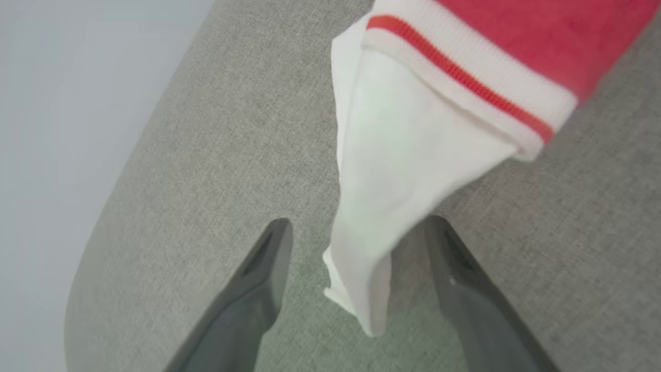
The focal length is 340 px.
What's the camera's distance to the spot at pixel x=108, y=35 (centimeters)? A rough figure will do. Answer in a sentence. The camera is separated from the spot at pixel x=108, y=35 by 36 cm.
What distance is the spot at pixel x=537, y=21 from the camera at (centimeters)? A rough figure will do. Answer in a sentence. The distance between the lens and the spot at pixel x=537, y=21 is 7 cm.
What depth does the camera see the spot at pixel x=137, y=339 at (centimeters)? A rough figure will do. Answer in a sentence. In camera coordinates, the spot at pixel x=137, y=339 has a depth of 23 cm.
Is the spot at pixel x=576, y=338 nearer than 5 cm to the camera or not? No
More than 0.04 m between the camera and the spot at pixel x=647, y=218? Yes
